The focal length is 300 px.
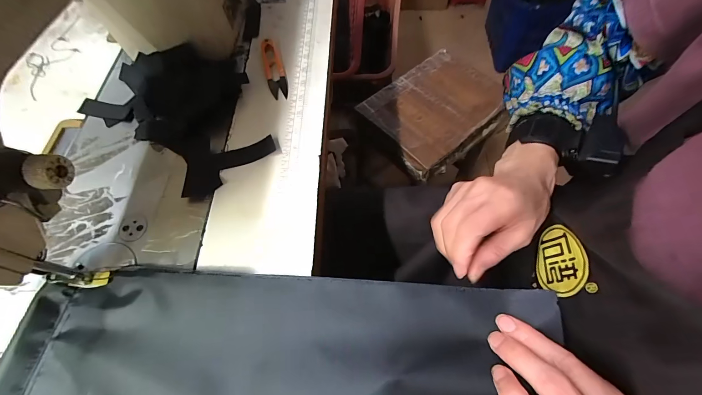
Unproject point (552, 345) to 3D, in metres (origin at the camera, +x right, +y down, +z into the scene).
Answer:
(0.133, 0.098, 0.197)

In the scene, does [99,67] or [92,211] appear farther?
[99,67]

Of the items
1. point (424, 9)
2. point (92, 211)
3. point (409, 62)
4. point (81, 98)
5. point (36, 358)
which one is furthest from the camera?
point (409, 62)

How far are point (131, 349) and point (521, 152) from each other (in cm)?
39.1

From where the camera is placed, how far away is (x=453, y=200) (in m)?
0.263

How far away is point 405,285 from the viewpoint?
0.246 m

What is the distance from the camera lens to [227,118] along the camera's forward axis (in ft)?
1.156

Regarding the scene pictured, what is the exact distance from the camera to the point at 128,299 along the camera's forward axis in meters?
0.262

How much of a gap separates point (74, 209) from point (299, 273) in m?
0.245

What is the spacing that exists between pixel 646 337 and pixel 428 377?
0.480 feet

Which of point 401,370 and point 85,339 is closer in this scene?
point 401,370

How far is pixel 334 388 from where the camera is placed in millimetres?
213

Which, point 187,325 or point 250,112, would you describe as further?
point 250,112

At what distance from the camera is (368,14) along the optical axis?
917 millimetres

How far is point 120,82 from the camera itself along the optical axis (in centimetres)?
38.5

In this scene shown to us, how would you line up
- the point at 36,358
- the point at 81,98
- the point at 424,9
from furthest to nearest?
1. the point at 424,9
2. the point at 81,98
3. the point at 36,358

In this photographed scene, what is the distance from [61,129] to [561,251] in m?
0.557

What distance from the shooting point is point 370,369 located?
21.5 centimetres

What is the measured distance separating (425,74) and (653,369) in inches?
26.68

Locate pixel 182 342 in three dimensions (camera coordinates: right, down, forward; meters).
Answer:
(-0.134, 0.115, 0.238)

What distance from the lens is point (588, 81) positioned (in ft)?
0.983

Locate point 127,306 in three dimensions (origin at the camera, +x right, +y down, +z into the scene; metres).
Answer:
(-0.194, 0.094, 0.259)

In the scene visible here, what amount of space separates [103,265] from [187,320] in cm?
10.9
